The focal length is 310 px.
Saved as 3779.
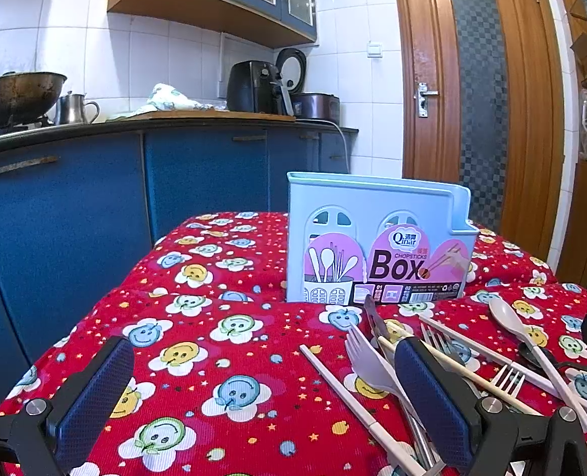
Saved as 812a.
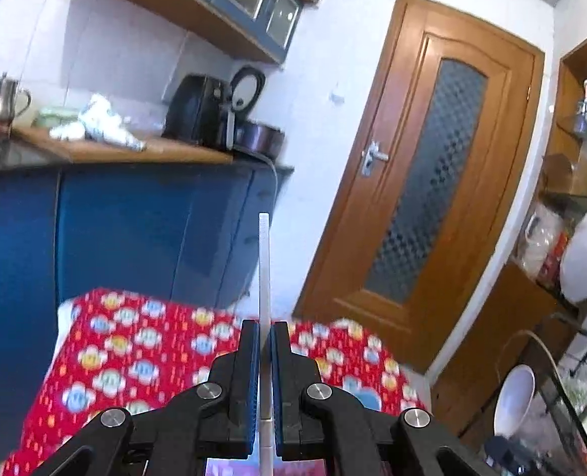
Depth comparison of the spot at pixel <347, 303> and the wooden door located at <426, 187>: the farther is the spot at pixel <347, 303>.
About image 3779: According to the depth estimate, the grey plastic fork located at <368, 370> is 17.9 cm from the camera.
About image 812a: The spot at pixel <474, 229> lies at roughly 137.6 cm from the camera.
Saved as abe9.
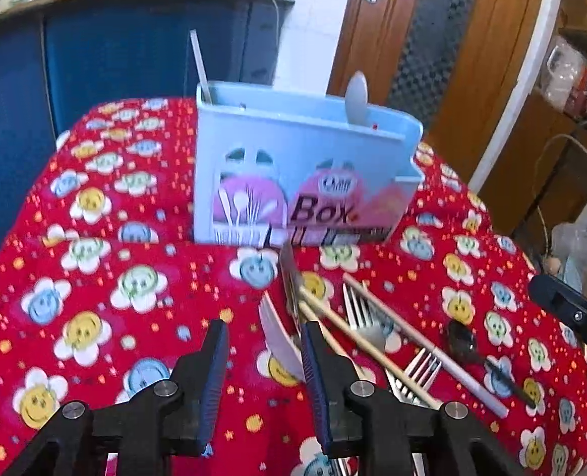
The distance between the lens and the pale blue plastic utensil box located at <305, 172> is 21.0 cm.
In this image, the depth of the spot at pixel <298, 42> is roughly 134.0 cm.
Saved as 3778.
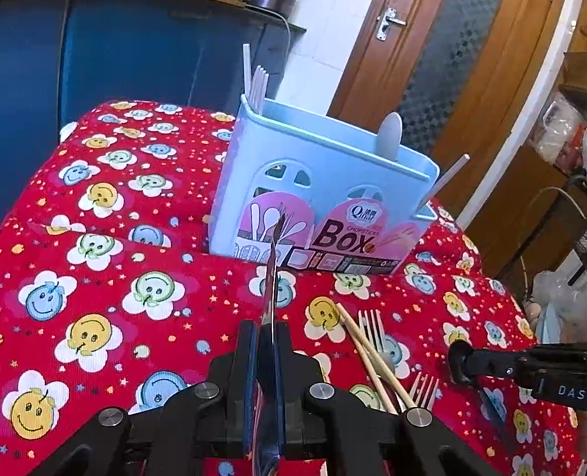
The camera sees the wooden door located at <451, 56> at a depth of 114.6 cm.
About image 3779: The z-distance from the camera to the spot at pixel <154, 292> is 29.3 cm.
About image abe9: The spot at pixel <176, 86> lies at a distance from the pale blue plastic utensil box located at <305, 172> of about 81.0 cm.
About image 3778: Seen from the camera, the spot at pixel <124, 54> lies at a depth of 52.5 cm.
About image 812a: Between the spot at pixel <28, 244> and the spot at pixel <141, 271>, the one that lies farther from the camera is the spot at pixel <141, 271>.
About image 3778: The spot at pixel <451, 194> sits 149.0 cm from the camera.
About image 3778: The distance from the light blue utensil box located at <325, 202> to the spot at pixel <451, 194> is 152.6 cm.
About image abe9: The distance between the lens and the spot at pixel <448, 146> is 141.4 cm.
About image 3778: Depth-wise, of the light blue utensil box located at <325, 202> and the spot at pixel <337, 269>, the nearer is the light blue utensil box located at <325, 202>.
